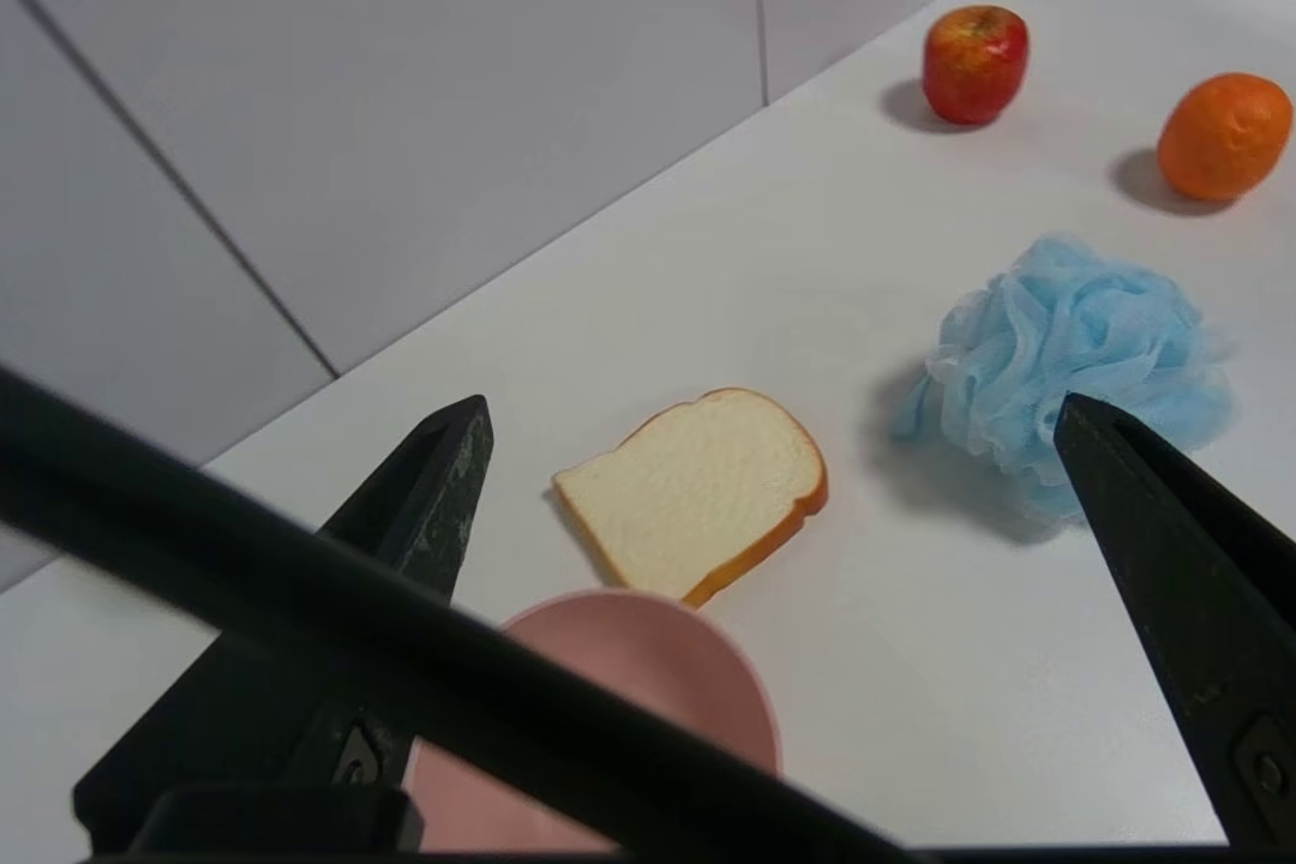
Q: A crop window starts centred on the image; to move it farther from the red apple, should it slide left or right? Answer in JSON.
A: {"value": "left"}
Q: To line the orange near (1223, 139) up horizontally with the red apple in the image, which way should it slide, left or right? Answer in JSON.
A: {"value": "left"}
